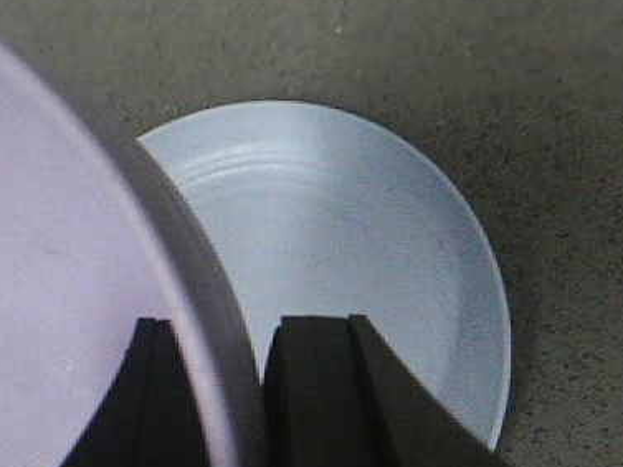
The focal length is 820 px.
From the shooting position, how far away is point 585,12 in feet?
1.268

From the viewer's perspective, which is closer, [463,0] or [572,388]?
[572,388]

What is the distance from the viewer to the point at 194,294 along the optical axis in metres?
0.089

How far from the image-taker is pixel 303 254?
1.162ft

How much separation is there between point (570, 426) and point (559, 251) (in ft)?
0.225

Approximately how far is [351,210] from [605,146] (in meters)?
0.110

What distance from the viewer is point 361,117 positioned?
358 millimetres

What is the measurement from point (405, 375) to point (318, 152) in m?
0.275

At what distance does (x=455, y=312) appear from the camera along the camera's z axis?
0.329 meters

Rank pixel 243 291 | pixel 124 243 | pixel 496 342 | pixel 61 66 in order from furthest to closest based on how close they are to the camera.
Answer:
pixel 61 66 > pixel 243 291 > pixel 496 342 > pixel 124 243

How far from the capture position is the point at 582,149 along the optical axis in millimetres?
359

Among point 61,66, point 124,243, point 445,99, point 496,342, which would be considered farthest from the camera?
point 61,66

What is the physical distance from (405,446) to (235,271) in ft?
0.915

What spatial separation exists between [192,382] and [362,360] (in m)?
0.025

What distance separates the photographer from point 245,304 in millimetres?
353

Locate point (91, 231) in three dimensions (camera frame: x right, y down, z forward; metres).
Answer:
(-0.037, 0.000, 0.136)

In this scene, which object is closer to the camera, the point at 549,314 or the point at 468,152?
the point at 549,314

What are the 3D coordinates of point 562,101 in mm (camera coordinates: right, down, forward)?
(111, -59, 370)

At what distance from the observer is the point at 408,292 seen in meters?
0.339

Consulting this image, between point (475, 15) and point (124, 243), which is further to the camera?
point (475, 15)

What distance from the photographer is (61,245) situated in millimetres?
140

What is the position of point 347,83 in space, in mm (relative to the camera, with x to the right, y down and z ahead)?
(18, -74, 402)
